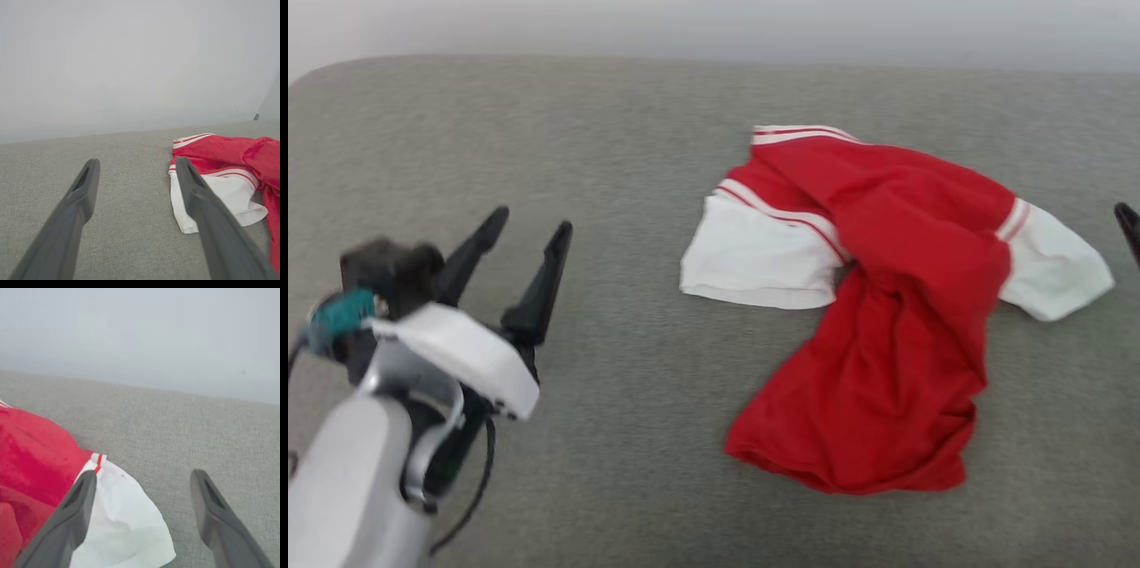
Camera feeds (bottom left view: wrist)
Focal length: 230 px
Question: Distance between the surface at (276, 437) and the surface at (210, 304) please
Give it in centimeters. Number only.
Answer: 23.9

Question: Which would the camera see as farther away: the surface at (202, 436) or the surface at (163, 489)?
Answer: surface at (202, 436)

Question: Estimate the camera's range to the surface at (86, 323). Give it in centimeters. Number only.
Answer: 45.1

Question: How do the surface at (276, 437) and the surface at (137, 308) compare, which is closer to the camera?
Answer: surface at (276, 437)

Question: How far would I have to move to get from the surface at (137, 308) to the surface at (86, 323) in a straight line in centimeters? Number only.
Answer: 10.7

